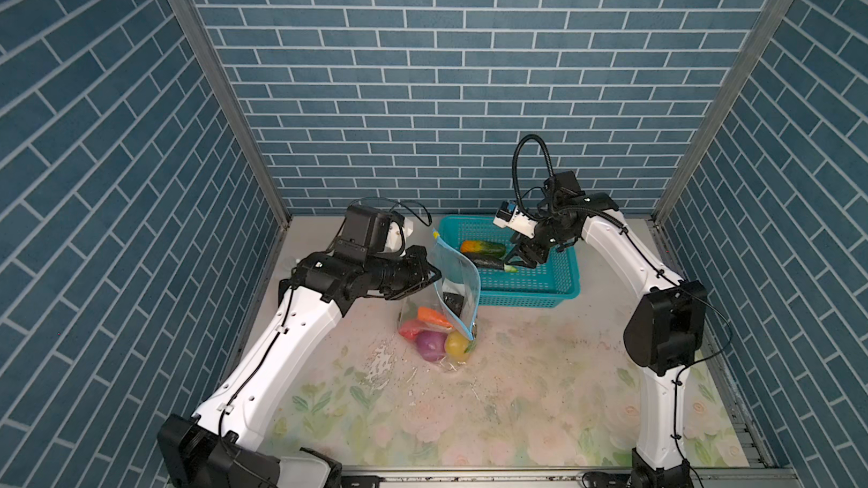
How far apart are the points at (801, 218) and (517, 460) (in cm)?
73.1
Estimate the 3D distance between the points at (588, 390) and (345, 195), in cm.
86.5
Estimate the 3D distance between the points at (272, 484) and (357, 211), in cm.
34.8
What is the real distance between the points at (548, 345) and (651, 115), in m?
0.634
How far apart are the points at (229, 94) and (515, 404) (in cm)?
97.6
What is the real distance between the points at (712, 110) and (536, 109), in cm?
43.7
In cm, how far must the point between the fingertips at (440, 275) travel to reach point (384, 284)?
14.8
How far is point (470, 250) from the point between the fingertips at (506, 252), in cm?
19.8
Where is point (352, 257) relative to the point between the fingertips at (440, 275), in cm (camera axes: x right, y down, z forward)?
-11.7, -3.5, -18.0
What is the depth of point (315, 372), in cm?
91.7
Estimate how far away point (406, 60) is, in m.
0.897
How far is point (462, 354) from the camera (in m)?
0.875
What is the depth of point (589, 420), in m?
0.850
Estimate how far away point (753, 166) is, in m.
0.885
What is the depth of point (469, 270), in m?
0.780
